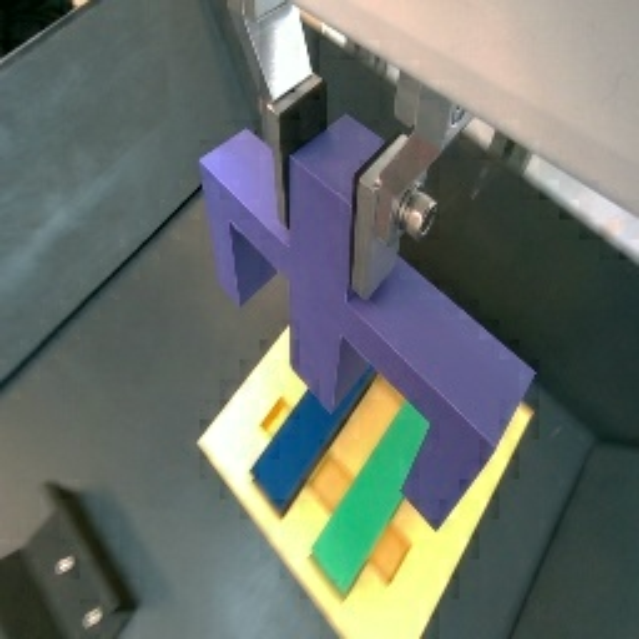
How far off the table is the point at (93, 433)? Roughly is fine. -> 0 inches
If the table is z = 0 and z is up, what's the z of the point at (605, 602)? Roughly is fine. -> 2 inches
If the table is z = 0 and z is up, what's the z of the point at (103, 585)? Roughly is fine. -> 2 inches
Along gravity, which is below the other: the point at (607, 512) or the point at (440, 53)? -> the point at (607, 512)
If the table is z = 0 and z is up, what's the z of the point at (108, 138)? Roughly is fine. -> 3 inches
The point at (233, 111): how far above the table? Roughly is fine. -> 1 inch
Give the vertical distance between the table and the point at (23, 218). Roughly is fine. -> 3 inches
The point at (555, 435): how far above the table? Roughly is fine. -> 0 inches
